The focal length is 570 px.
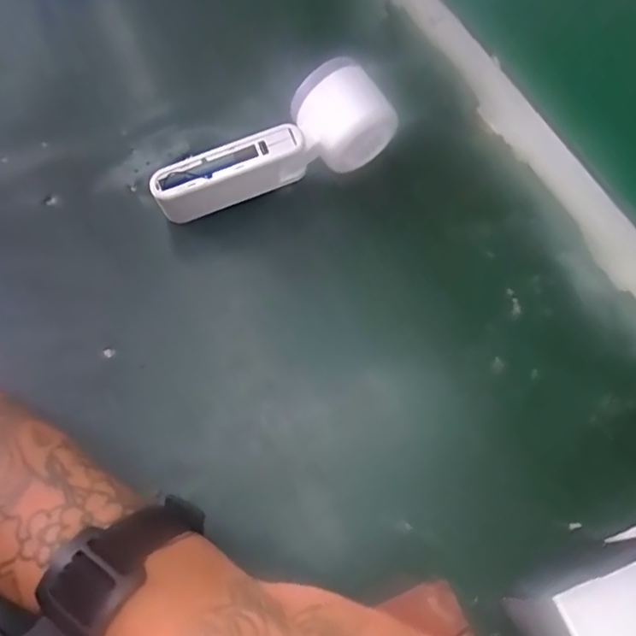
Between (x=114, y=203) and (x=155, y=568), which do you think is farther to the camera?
(x=114, y=203)

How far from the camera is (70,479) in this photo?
9.74 inches

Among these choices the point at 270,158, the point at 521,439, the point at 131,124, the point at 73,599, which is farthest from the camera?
the point at 131,124

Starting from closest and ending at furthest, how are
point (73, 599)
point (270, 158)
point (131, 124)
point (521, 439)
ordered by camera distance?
point (73, 599) < point (521, 439) < point (270, 158) < point (131, 124)

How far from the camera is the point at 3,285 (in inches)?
14.62

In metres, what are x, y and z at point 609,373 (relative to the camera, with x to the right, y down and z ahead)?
(0.173, 0.033, 0.336)

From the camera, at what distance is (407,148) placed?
16.06 inches

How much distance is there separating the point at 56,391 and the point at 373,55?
0.326 m

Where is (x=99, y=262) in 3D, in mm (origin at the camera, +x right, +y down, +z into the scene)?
(-144, -36, 372)

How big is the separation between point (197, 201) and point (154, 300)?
0.228 ft

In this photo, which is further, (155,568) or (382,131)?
(382,131)

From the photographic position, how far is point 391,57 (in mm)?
431

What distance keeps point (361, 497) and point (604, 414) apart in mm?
150

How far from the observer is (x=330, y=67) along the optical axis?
1.201 ft

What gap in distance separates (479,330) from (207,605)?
0.732ft

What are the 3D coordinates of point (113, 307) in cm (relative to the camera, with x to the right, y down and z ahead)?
(-13.1, -0.7, 36.1)

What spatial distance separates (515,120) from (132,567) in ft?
1.224

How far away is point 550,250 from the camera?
37.2 cm

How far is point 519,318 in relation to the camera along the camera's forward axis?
0.353m

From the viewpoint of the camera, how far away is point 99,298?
0.362 metres

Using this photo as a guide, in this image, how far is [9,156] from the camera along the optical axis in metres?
0.395

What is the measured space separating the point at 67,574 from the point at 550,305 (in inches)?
11.76

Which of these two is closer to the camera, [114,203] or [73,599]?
[73,599]
